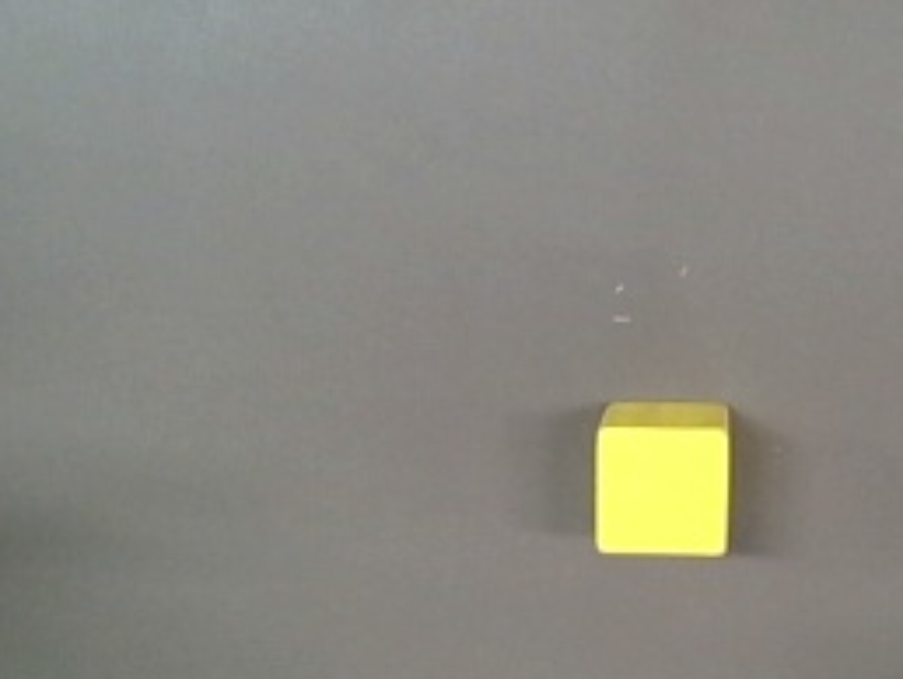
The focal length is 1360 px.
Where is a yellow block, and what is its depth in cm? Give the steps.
Pixel: (663, 481)
Endpoints: (593, 479), (733, 479)
Size in the image = 733 - 593 = 140 px
True size ≈ 5.1 cm
Distance from the camera = focal length * true size / size in the image = 1360 * 5.1 / 140 = 49.5 cm
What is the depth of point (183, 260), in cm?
56.4
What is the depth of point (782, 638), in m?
0.567
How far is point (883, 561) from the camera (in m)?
0.558
